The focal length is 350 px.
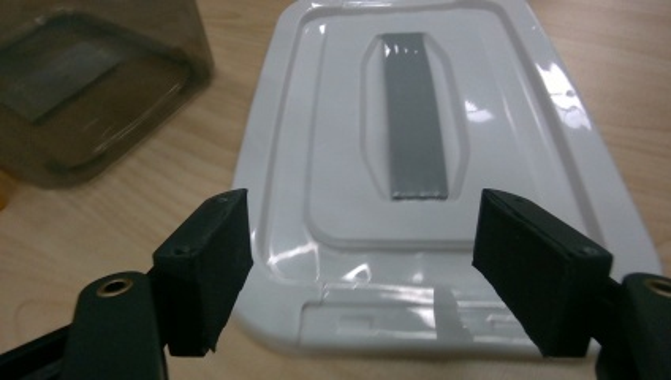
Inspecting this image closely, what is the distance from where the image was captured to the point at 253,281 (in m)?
0.132

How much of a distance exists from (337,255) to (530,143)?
0.114 m

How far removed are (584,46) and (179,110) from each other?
25.3 cm

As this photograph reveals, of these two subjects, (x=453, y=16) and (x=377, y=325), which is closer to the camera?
(x=377, y=325)

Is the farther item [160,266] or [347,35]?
[347,35]

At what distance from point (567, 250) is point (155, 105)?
0.206m

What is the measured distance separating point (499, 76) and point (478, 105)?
0.029m

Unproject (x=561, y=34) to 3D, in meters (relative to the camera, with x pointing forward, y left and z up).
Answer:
(0.221, -0.147, 0.101)

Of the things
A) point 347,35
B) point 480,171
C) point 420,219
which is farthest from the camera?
point 347,35

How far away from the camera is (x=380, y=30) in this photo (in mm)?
238

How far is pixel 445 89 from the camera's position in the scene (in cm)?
20.0

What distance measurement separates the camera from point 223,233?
0.078 metres

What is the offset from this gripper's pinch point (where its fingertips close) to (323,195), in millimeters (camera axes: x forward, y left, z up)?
(44, 14, 4)

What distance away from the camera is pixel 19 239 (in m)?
0.167

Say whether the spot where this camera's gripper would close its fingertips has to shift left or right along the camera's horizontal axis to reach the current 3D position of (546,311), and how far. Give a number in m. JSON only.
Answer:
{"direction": "right", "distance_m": 0.035}

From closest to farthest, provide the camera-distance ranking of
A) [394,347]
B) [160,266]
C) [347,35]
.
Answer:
[160,266] → [394,347] → [347,35]

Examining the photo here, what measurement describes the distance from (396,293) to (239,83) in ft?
0.539

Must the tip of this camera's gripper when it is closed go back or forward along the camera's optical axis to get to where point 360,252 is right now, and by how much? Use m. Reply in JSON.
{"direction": "forward", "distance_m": 0.029}

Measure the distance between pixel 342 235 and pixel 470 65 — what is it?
0.142 m

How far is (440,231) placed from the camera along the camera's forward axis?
138mm

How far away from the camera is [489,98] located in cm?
19.3

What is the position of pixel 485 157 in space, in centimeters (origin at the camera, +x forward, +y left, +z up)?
(16.9, -7.4, 1.6)

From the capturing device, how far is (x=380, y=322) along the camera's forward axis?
0.122 meters

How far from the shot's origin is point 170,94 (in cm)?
20.2

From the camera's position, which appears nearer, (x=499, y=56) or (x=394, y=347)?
(x=394, y=347)

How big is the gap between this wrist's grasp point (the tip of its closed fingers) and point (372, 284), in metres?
0.034

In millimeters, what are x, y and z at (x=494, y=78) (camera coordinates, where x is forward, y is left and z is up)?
(202, -94, 66)
